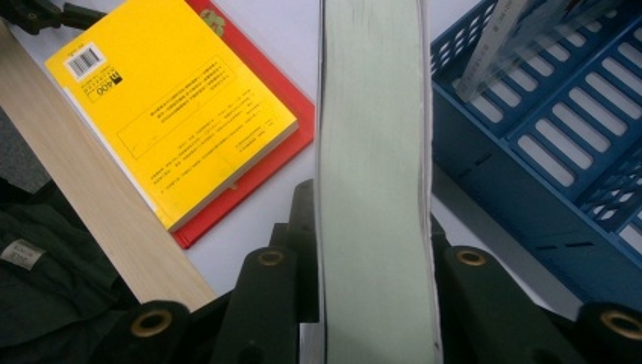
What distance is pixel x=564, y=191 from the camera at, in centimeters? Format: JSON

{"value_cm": 28.6}

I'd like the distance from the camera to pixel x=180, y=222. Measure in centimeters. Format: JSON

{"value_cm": 28.4}

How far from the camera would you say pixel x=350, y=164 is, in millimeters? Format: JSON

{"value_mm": 65}

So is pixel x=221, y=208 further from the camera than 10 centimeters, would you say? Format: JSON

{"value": true}

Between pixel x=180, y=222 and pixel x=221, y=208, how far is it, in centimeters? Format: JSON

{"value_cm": 3.6}

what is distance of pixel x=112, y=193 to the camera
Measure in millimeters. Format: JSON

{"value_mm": 333}

